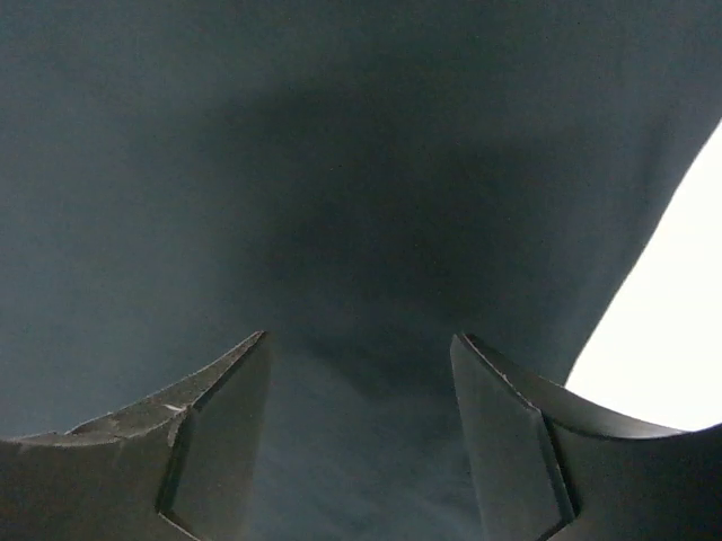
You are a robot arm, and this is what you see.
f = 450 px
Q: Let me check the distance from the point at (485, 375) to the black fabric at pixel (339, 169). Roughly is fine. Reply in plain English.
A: The estimated distance from the black fabric at pixel (339, 169) to the point at (485, 375) is 8 centimeters.
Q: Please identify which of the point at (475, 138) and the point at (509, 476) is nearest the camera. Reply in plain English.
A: Of the point at (475, 138) and the point at (509, 476), the lower depth value goes to the point at (509, 476).
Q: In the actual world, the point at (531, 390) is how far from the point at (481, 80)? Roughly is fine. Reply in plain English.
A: Between the point at (531, 390) and the point at (481, 80), the distance is 9 centimeters.
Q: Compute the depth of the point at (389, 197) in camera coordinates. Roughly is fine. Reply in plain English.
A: The point at (389, 197) lies at roughly 15 centimeters from the camera.
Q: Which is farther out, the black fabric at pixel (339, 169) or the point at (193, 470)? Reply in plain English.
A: Seen from the camera, of the black fabric at pixel (339, 169) and the point at (193, 470) the further one is the black fabric at pixel (339, 169).
